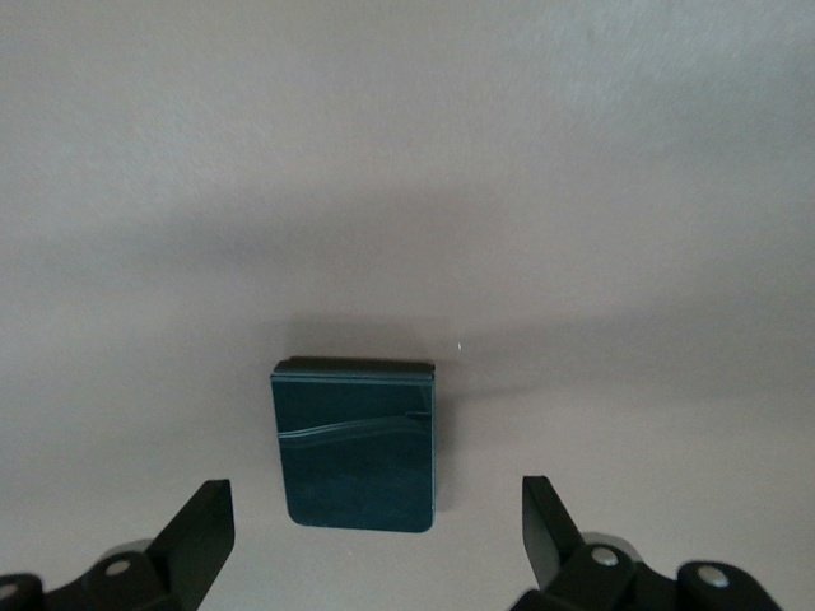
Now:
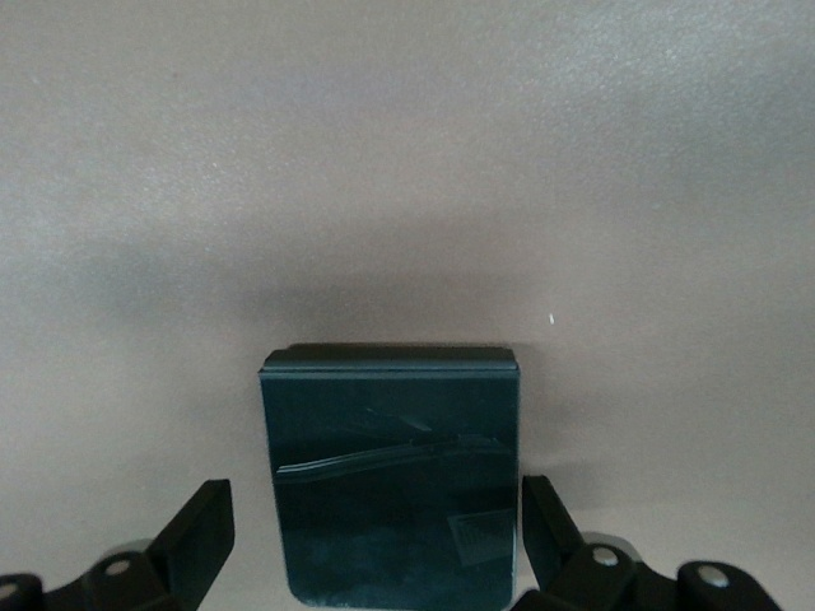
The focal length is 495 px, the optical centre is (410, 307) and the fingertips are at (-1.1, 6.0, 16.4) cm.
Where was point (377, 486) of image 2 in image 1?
[346, 450]
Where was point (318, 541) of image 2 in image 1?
[308, 484]
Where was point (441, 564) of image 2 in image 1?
[387, 500]
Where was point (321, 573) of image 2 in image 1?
[310, 504]
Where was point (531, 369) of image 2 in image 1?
[448, 377]
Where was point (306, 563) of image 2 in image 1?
[300, 498]
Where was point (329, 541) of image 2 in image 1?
[315, 484]
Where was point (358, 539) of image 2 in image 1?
[334, 483]
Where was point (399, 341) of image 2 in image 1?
[362, 357]
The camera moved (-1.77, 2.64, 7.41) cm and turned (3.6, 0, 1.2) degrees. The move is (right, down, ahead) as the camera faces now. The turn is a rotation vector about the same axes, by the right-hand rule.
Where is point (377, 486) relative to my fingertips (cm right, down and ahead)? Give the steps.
Match in image 1: (346, 450)
Lens distortion: small
With the camera's turn undone = (346, 450) rotated by (-3.6, 0, -1.2) degrees = (348, 486)
Parallax in x = 348 - 377 = -29 px
Pixels from centre = 348 - 410 = -62 px
Depth = (focal length × move right - pixels from centre × move ahead) / parallax = (495 × (-1.77) - (-62) × 7.41) / (-29) = (-876.15 - (-459.42)) / (-29) = -416.73 / (-29) = 14.4 cm
Right of the camera = (x - centre x) × depth / focal length = (377 - 410) × 14.4 / 495 = -1.0 cm
Down from the camera = (y - centre y) × depth / focal length = (486 - 307) × 14.4 / 495 = 5.2 cm
From the fingertips = (right, down, depth) - fingertips = (-1.0, 5.2, 14.4) - (-1.1, 6.0, 16.4) = (0.1, -0.8, -2.0) cm
Would the fingertips close on that exact spot? yes
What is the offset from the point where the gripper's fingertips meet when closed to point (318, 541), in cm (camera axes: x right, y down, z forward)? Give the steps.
Match in image 1: (308, 484)
Lens distortion: small
With the camera's turn undone = (308, 484) rotated by (-3.6, 0, -1.2) degrees = (310, 522)
Parallax in y = 522 - 541 = -19 px
Pixels from centre = 522 - 307 = 215 px
Depth = (focal length × move down - pixels from centre × move ahead) / parallax = (495 × 2.64 - 215 × 7.41) / (-19) = (1306.8 - 1593.15) / (-19) = -286.35 / (-19) = 15.1 cm
Right of the camera = (x - centre x) × depth / focal length = (318 - 410) × 15.1 / 495 = -2.8 cm
Down from the camera = (y - centre y) × depth / focal length = (541 - 307) × 15.1 / 495 = 7.1 cm
From the fingertips = (right, down, depth) - fingertips = (-2.8, 7.1, 15.1) - (-1.1, 6.0, 16.4) = (-1.7, 1.1, -1.3) cm
Would the fingertips close on that exact spot? yes
